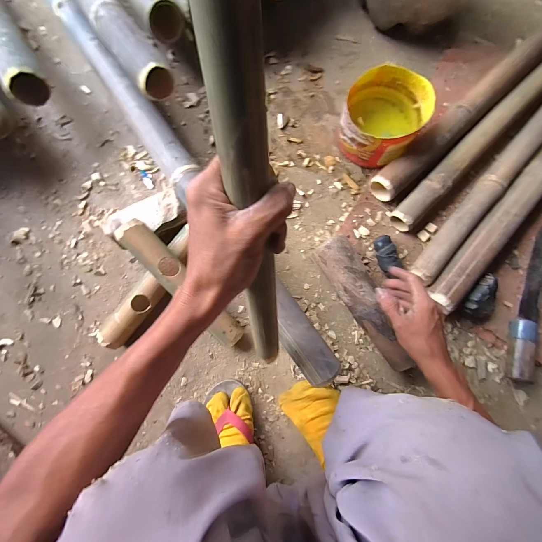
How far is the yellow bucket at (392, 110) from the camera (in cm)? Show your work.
Edge pixels: (418, 73), (347, 160)
Actual span: about 22.5 cm
Apparent span = sqrt((418 - 347)^2 + (160 - 73)^2) = 112 px
Focal length: about 270 px
Distance = focal length * actual span / apparent span = 270 * 22.5 / 112 = 54.2 cm
